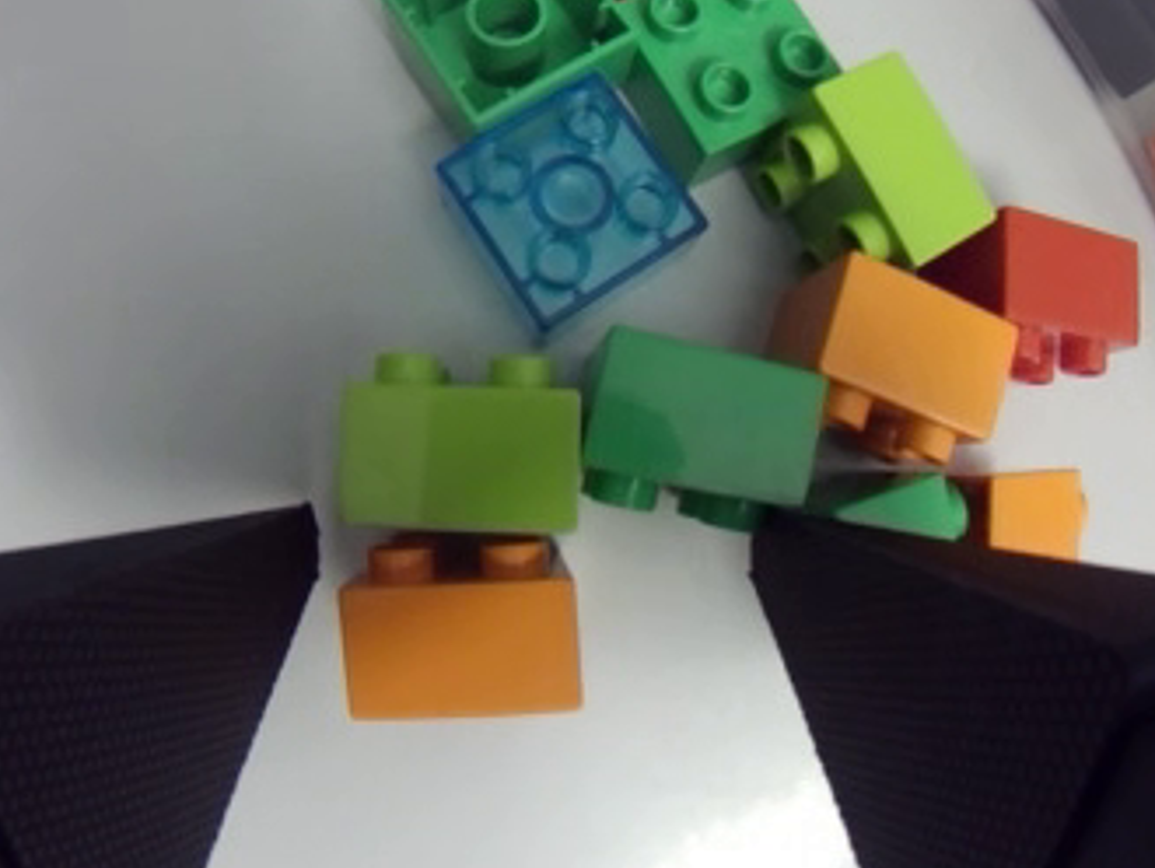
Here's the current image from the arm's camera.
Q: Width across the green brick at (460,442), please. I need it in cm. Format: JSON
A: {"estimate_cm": 1.9}
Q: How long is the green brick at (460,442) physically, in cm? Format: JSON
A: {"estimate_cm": 3.1}
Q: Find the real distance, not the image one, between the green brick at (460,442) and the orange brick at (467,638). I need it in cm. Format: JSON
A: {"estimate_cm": 2.6}
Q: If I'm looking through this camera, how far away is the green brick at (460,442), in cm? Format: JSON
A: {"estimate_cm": 10.1}
